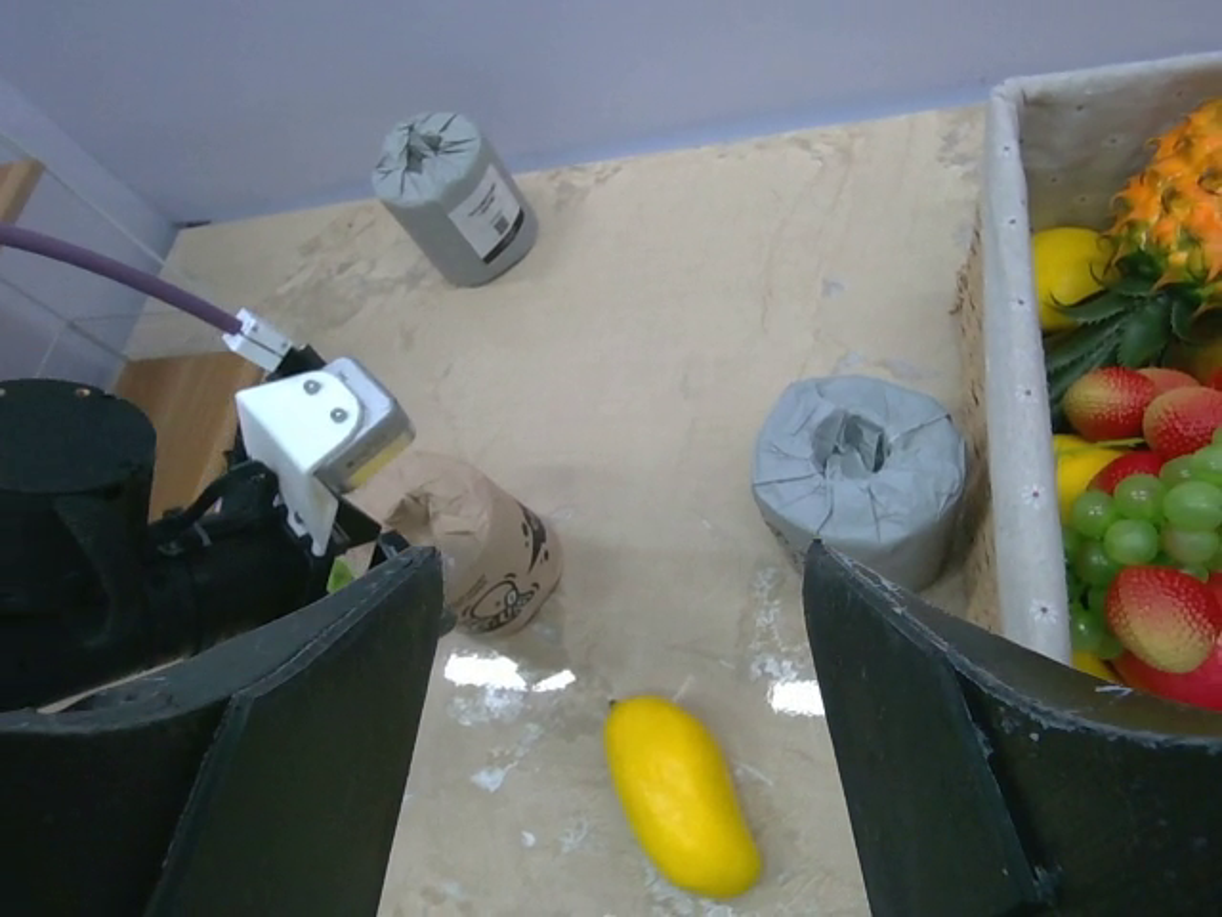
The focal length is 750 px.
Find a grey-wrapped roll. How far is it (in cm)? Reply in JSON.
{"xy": [860, 469], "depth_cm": 40.4}
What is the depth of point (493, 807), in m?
0.491
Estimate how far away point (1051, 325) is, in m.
0.422
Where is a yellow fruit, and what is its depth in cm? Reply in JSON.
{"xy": [673, 778], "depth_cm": 41.4}
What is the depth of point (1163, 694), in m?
0.301
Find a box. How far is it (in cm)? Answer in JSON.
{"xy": [1066, 134], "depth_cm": 40.1}
